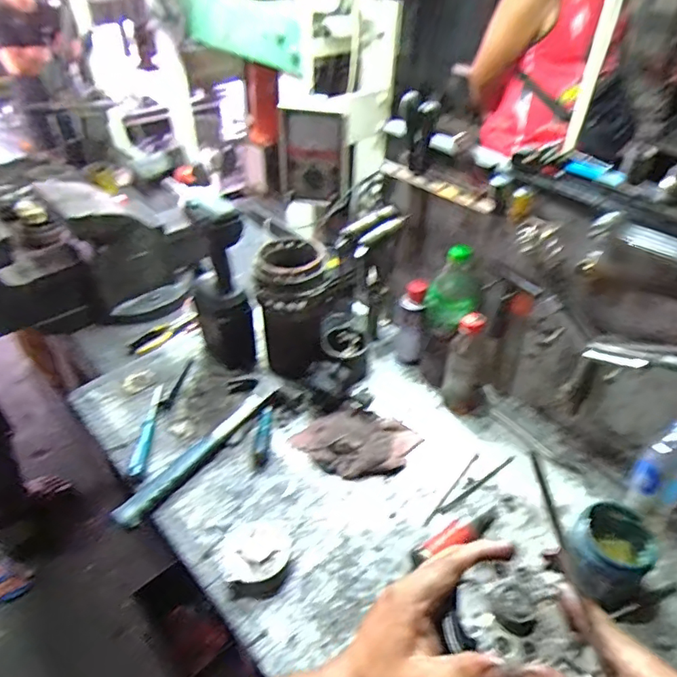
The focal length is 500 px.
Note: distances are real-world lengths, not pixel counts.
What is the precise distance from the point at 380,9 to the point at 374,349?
0.897m

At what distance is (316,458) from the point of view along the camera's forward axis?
806 mm

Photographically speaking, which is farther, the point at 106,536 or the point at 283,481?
the point at 106,536

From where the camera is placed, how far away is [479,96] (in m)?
1.768

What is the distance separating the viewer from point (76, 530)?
152.8 centimetres

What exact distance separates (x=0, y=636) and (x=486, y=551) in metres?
1.606

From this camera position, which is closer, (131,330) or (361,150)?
(131,330)

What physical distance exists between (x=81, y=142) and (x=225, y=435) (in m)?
1.257

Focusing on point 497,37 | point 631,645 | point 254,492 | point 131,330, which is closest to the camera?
point 631,645

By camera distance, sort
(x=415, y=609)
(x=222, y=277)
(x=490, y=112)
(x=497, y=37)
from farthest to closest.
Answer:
(x=490, y=112), (x=497, y=37), (x=222, y=277), (x=415, y=609)

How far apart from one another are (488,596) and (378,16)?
1.389m

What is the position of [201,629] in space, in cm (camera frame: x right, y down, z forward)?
(-31.4, 66.8, 115.4)

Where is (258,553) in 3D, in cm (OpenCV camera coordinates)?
(-10.2, 27.5, 64.2)

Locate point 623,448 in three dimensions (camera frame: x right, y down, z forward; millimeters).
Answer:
(437, 168, 770)

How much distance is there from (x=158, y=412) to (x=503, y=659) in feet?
2.252

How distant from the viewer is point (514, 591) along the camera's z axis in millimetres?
338

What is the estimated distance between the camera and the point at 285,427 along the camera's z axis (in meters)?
0.853

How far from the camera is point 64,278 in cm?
98.2

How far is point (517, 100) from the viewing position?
1.670m

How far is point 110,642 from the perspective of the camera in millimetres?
1472

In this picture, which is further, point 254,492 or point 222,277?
point 222,277

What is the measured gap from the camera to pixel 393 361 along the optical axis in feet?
3.169

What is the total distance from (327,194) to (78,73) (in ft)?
4.887
